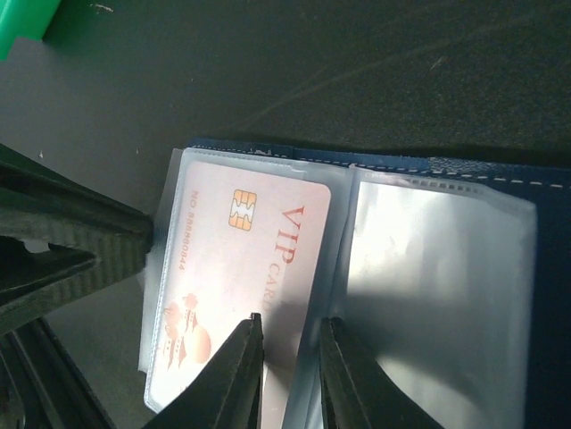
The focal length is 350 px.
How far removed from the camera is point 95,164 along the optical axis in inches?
8.38

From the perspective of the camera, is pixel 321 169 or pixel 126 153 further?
pixel 126 153

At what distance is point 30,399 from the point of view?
242 mm

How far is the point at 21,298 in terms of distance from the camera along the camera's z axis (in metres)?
0.115

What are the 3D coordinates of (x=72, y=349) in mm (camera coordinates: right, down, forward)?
(-132, 84, 217)

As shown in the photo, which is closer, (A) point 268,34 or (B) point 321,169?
(B) point 321,169

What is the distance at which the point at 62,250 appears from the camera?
13.5 cm

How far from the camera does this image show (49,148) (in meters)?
0.270

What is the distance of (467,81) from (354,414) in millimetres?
76

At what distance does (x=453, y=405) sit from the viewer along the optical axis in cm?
7.5

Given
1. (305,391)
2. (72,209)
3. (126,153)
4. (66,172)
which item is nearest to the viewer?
(305,391)

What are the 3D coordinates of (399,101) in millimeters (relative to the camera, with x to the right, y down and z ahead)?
(31, -30, 92)

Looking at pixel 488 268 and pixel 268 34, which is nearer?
pixel 488 268

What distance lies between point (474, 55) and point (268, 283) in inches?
3.02

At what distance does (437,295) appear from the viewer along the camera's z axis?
7.7cm

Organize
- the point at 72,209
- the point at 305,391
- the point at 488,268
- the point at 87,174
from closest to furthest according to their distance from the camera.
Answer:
the point at 488,268 < the point at 305,391 < the point at 72,209 < the point at 87,174

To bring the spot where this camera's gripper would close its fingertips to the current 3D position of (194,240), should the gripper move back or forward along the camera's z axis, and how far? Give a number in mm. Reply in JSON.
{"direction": "forward", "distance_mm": 20}

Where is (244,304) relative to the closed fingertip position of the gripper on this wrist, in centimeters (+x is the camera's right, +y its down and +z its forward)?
(-1.4, -0.7, 0.7)

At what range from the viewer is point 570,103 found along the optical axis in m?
0.069

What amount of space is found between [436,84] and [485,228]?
0.125 ft

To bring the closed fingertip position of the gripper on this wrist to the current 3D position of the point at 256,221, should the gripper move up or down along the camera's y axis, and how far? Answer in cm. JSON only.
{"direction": "up", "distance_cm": 3.2}

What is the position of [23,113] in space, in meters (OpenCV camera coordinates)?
(-0.243, -0.096, 0.324)

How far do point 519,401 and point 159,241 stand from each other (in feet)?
0.402

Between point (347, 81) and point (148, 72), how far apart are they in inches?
4.74

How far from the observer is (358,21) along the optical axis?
10.2 centimetres

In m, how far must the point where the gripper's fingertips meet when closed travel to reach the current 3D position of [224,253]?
0.032

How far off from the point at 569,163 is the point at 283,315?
0.073 meters
